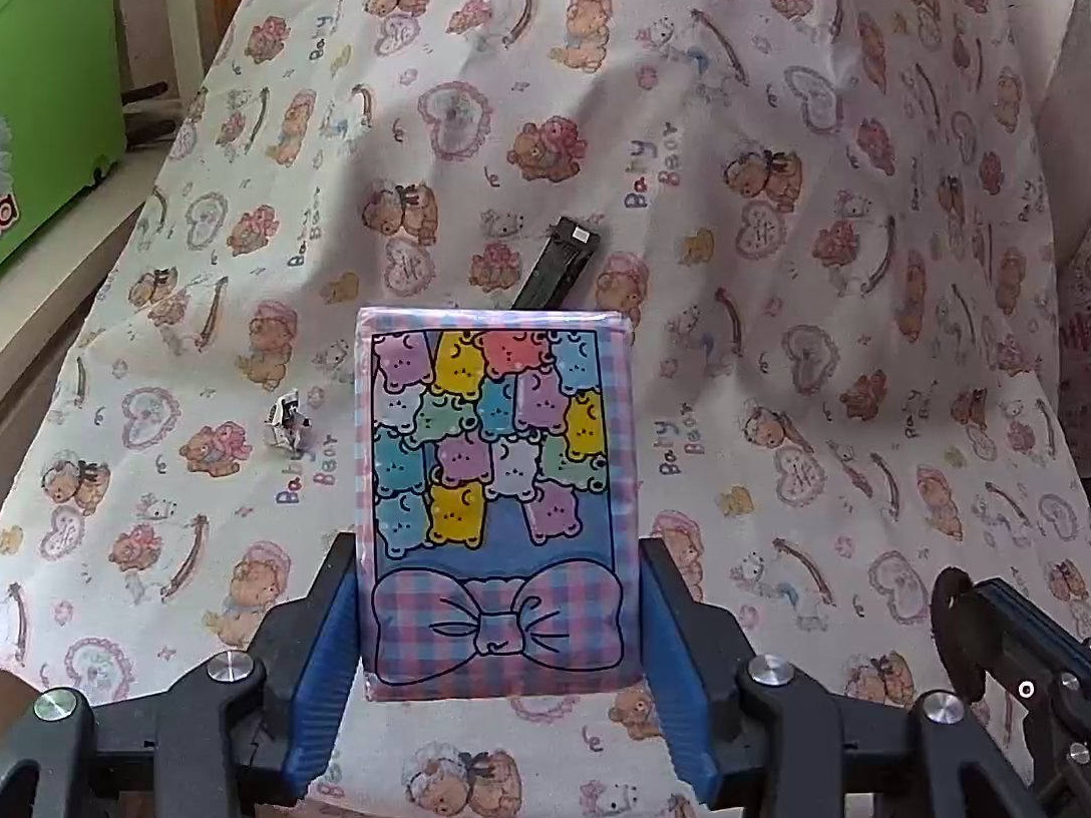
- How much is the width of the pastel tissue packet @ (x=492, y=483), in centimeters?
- 5.1 cm
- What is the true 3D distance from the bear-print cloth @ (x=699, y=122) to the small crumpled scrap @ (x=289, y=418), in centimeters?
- 22.5 cm
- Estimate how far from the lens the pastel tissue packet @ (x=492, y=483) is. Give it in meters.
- 0.109 m
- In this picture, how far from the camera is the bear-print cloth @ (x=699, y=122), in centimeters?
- 23.7 cm
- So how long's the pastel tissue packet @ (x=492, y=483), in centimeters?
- 7.2 cm
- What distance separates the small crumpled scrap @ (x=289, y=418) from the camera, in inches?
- 10.7 in
